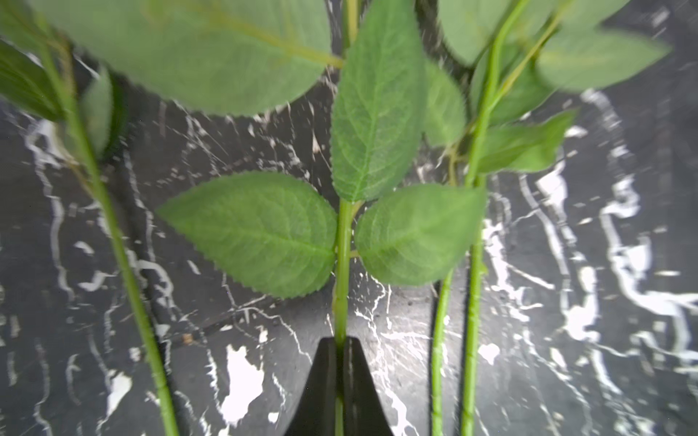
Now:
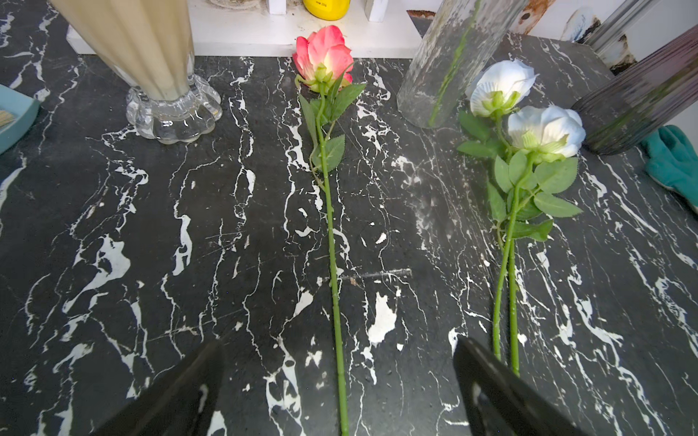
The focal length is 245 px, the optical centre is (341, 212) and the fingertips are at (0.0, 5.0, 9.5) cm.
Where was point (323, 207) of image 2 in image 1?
[109, 226]
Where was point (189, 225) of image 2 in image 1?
out of view
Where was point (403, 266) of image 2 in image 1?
[268, 289]
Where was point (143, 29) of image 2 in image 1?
out of view
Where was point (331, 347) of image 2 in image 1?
out of view
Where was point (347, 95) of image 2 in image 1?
out of view
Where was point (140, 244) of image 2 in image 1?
out of view
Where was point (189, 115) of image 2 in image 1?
out of view
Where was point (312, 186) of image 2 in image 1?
[87, 193]
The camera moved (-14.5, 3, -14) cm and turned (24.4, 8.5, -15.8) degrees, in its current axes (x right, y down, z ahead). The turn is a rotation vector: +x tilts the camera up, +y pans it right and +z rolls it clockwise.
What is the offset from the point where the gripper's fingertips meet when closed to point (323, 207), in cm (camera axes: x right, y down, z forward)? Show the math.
Match in image 1: (109, 226)
Lens distortion: small
Corrected for the turn = (109, 226) rotated by (-24.4, -8.5, 15.8) degrees = (-2, 261)
Disparity in x = -2 - 323 = -325 px
Pixels from centre = -2 - 341 = -343 px
Depth = (focal length × move right - pixels from centre × move ahead) / disparity = (245 × (-14.5) - (-343) × (-14)) / (-325) = (-3552.5 - 4802) / (-325) = -8354.5 / (-325) = 25.7 cm
Right of the camera = (x - centre x) × depth / focal length = (323 - 341) × 25.7 / 245 = -1.9 cm
Down from the camera = (y - centre y) × depth / focal length = (207 - 212) × 25.7 / 245 = -0.5 cm
Offset = (right, down, depth) - fingertips = (-1.9, -0.5, 25.7) - (0.0, 5.0, 9.5) = (-1.9, -5.5, 16.2) cm
Would the fingertips close on that exact spot? no
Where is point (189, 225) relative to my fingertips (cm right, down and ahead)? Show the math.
Match in image 1: out of view, so can't triangulate
Depth ≈ 22.4 cm
Right of the camera = (x - centre x) × depth / focal length = (189 - 341) × 22.4 / 245 = -13.9 cm
Down from the camera = (y - centre y) × depth / focal length = (225 - 212) × 22.4 / 245 = 1.2 cm
Offset = (right, down, depth) - fingertips = (-13.9, 1.2, 22.4) - (0.0, 5.0, 9.5) = (-13.9, -3.8, 12.9) cm
Would the fingertips close on that exact spot? no
